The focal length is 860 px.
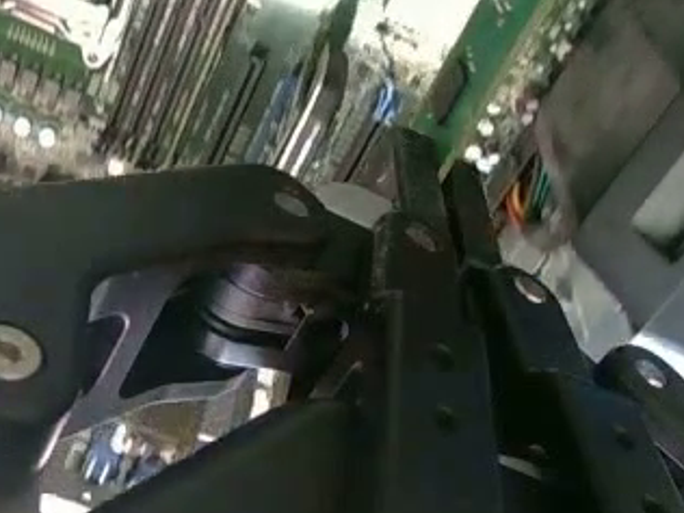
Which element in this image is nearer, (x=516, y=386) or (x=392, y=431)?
(x=392, y=431)

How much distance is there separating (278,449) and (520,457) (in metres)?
0.036

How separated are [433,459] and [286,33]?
0.321 m

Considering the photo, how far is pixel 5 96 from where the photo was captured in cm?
40.2

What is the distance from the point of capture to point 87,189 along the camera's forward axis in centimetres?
10.0

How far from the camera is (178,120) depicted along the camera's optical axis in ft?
1.320

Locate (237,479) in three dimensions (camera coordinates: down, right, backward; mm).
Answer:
(20, -9, -77)

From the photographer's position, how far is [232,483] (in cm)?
7.6

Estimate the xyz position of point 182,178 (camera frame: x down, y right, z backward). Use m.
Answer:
(-0.010, -0.021, -0.111)

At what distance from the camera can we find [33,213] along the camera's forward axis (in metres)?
0.092

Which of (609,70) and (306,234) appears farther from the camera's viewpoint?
(609,70)

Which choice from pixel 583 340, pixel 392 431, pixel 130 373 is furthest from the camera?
pixel 583 340

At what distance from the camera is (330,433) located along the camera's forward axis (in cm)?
8.7

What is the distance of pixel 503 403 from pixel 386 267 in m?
0.024

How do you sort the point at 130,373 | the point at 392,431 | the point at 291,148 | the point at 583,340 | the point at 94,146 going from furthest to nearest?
1. the point at 94,146
2. the point at 291,148
3. the point at 583,340
4. the point at 130,373
5. the point at 392,431

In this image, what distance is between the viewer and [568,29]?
36.6cm

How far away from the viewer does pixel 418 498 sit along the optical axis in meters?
0.074

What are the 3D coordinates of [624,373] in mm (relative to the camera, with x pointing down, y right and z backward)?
(16, 40, -120)

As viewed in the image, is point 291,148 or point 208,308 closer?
point 208,308

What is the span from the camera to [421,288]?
11.1 centimetres

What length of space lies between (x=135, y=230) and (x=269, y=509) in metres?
0.038

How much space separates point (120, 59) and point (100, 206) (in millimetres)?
310

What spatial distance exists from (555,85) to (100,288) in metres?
0.297
